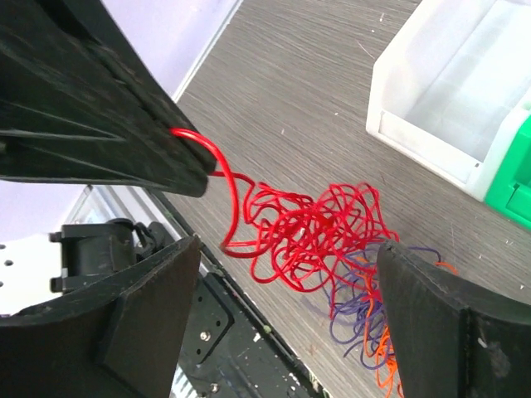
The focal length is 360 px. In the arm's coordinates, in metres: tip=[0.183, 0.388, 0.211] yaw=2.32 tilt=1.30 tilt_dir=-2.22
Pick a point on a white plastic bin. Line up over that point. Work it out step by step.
White plastic bin: at (479, 54)
Going straight down, the gripper lands at: (410, 296)
Gap right in the image ≈ 0.090 m
Gap up in the image ≈ 0.206 m
Image right, in the arm's axes = (cos(yaw), sin(yaw)) = (cos(2.32), sin(2.32)) = (-0.681, 0.732)
Image up, in the arm's axes = (-sin(yaw), cos(yaw)) = (-0.732, -0.681)
Move = gap right · image right + gap up · image up = 0.090 · (-0.681, 0.732) + 0.206 · (-0.732, -0.681) = (-0.212, -0.074) m
New position = tip + move = (0.183, 0.388) + (-0.212, -0.074) = (-0.029, 0.314) m
Length of the move = √((-0.212)² + (-0.074)²) = 0.225 m
Lined up before the move (within 0.02 m)? 0.225 ≥ 0.02, so no
